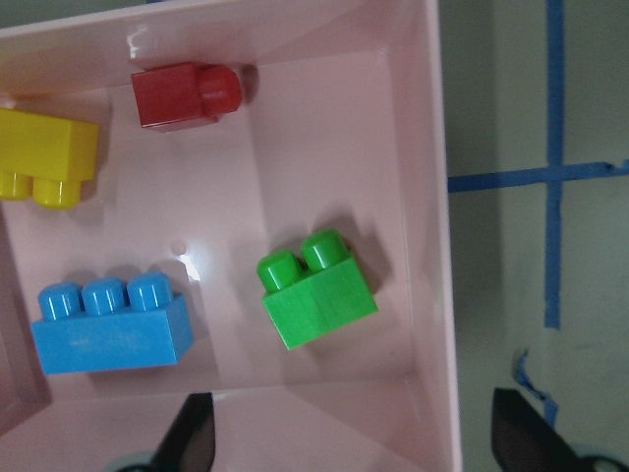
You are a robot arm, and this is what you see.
forward distance from the jaw tips along the tool axis to the red block at x=180, y=95 - 111 millimetres
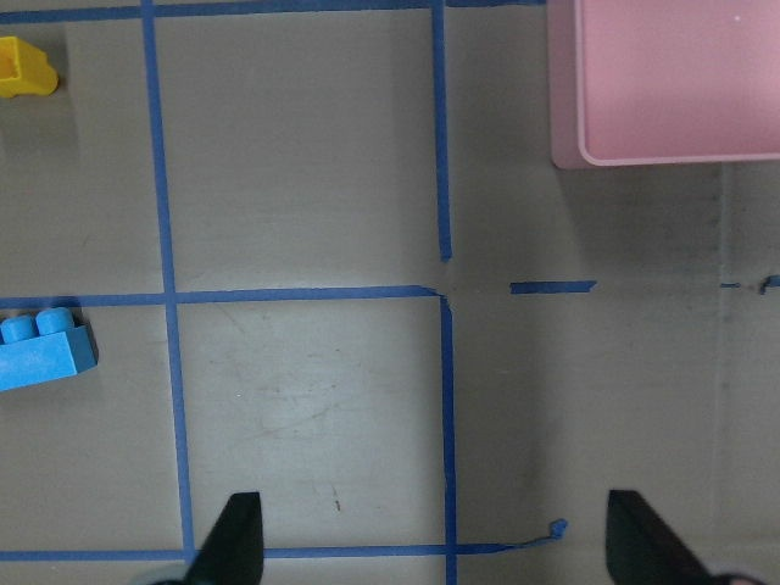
forward distance from the jaw tips along the tool axis to the blue brick at x=44, y=350 - 300 millimetres
